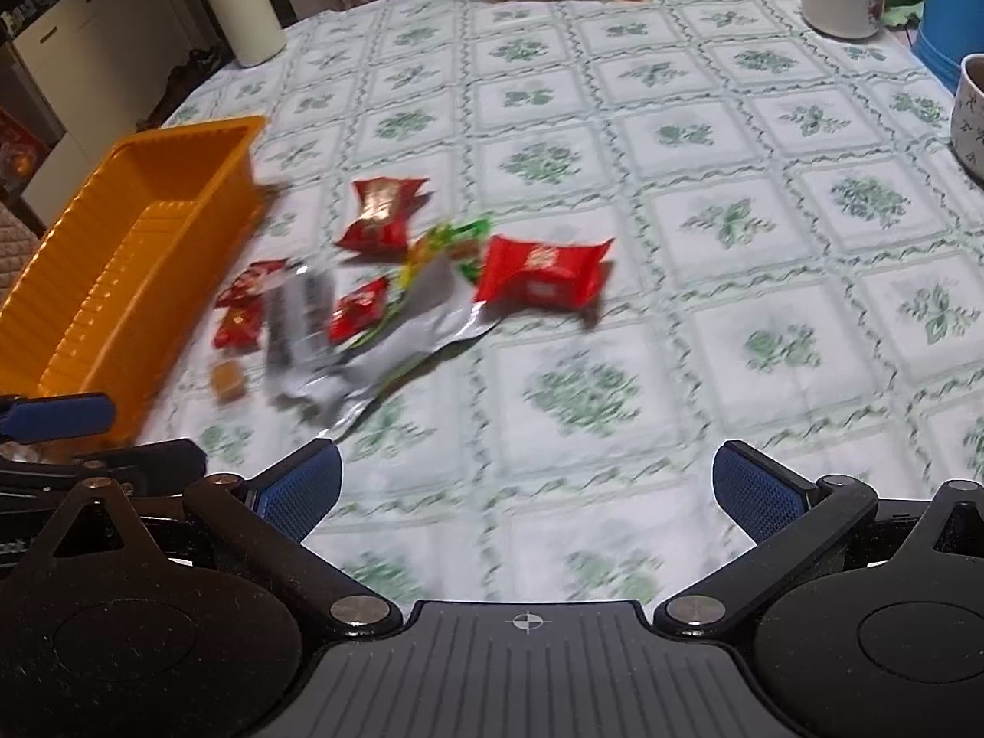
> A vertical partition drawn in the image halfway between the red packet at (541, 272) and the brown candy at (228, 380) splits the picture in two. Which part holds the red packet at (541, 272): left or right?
right
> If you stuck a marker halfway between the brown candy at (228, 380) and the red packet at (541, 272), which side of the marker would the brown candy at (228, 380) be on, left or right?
left
